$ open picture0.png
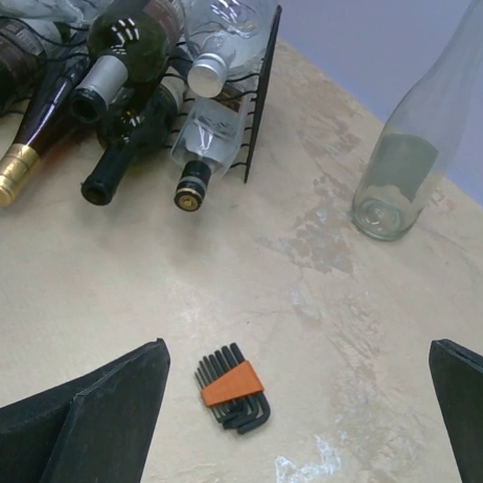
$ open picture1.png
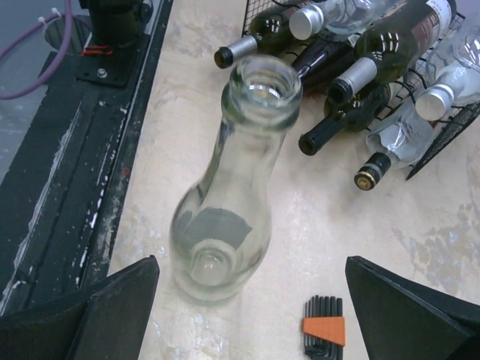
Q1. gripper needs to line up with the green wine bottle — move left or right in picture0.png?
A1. left

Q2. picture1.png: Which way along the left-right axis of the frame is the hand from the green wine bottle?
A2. left

